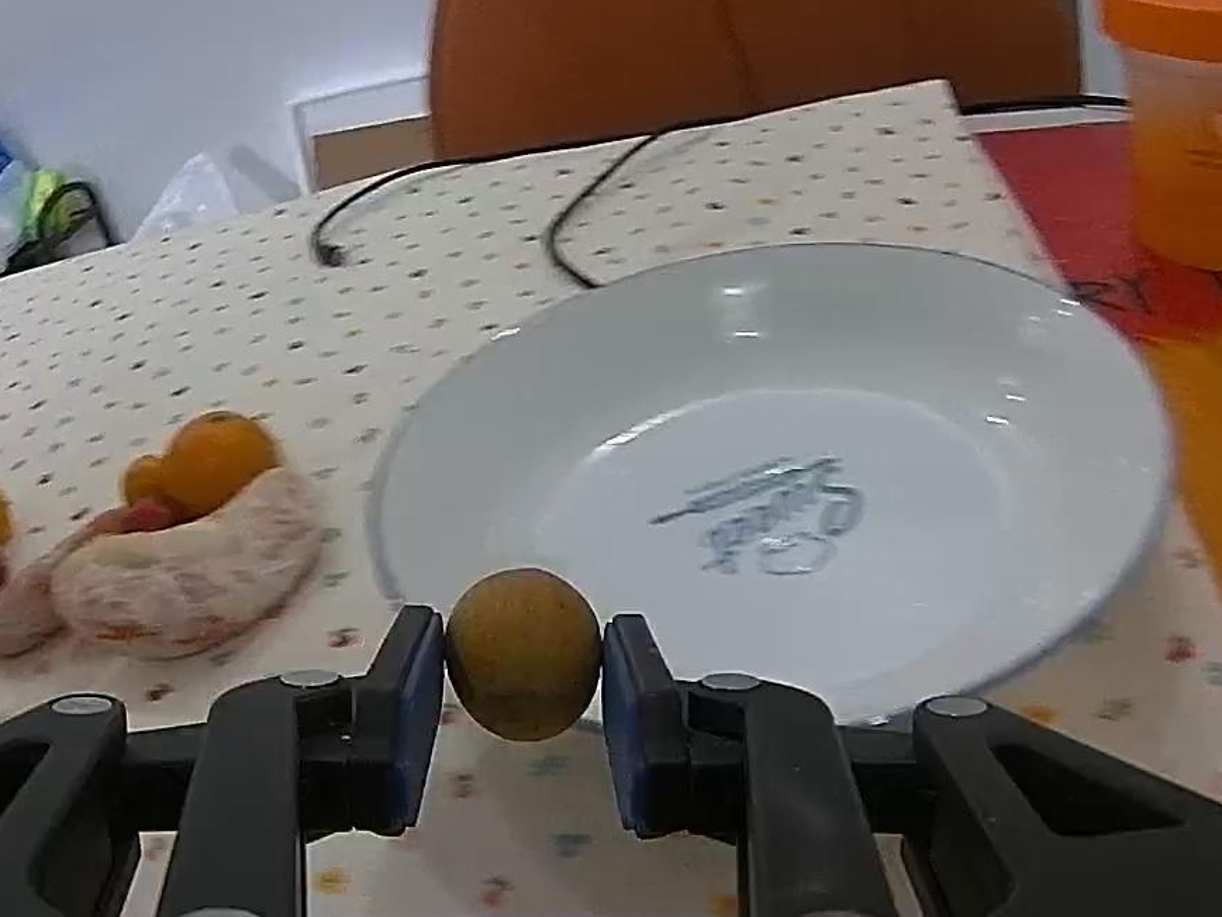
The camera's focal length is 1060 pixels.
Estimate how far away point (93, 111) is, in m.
1.907
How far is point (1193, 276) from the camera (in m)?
0.348
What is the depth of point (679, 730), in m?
0.097
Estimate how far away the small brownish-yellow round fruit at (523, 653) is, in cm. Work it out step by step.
Real span ≈ 2.3 cm
Edges: (523, 569), (523, 741)
Span in pixels = 741 - 569 = 172 px
Distance = focal length * real span / span in pixels = 1060 * 2.3 / 172 = 14.2 cm
